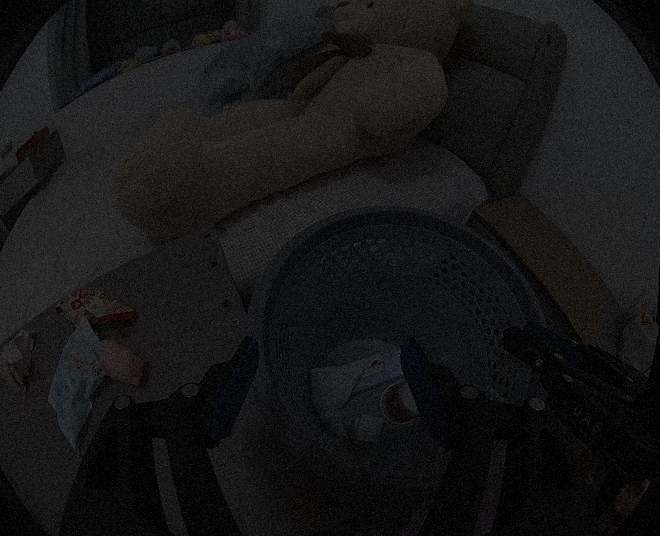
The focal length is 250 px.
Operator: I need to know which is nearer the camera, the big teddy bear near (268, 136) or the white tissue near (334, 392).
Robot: the white tissue
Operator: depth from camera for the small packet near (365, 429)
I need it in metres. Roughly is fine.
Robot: approx. 0.27 meters
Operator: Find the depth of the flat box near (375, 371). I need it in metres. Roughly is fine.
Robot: approx. 0.36 meters
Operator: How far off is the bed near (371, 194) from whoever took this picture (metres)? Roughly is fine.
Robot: approx. 0.51 meters
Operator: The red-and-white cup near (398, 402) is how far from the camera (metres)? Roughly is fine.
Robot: approx. 0.31 meters
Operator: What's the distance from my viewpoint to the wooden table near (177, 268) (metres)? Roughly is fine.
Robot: approx. 0.23 meters
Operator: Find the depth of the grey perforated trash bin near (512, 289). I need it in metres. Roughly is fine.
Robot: approx. 0.21 meters
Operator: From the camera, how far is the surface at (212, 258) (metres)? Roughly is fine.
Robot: approx. 0.24 meters
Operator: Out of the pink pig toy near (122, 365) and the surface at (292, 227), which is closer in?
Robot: the pink pig toy near (122, 365)
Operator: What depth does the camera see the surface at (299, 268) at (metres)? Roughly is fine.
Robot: approx. 0.23 meters
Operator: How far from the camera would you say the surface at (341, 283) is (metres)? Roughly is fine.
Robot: approx. 0.30 meters
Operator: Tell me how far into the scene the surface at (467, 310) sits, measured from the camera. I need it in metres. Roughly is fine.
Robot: approx. 0.28 meters
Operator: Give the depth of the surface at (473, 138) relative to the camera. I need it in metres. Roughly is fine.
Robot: approx. 0.61 meters
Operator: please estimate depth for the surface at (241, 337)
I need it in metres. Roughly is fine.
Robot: approx. 0.19 meters
